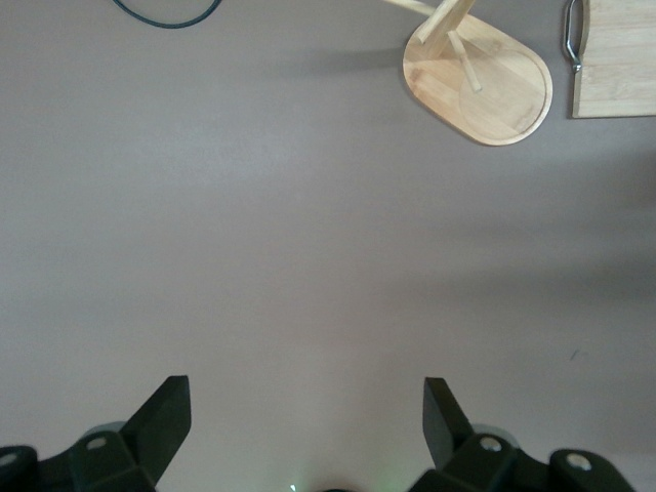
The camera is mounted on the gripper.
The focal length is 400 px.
Tell me if pixel [445, 199] is beyond 15 inches from the camera. yes
What's the distance from my viewpoint to pixel [500, 39] (inches)? Number only. 21.2
How far away does pixel [483, 426] sit from the point where this was shot (inches)? Number only. 25.3
What distance is pixel [426, 140] from the camera at (inches)? Number only. 22.8
How far does the camera sit from pixel [526, 268] (inches)? Number only. 23.7
In this picture, how far from the camera is pixel [527, 290] (inches)? Number only. 23.9
